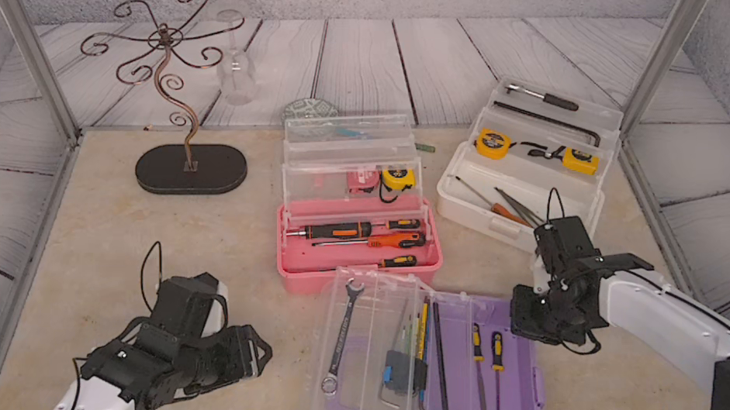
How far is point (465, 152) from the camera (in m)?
1.08
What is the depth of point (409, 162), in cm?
104.3
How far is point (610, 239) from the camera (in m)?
1.06
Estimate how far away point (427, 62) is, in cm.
115.6
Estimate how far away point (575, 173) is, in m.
1.05
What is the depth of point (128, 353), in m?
0.61
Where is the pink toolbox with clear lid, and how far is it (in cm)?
(352, 197), 102.9 cm
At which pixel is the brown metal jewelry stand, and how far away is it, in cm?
(185, 169), 114.4 cm
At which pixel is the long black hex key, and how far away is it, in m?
(596, 137), 1.062 m
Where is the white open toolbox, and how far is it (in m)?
(537, 155), 1.092 m
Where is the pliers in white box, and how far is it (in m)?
(533, 219), 1.074 m
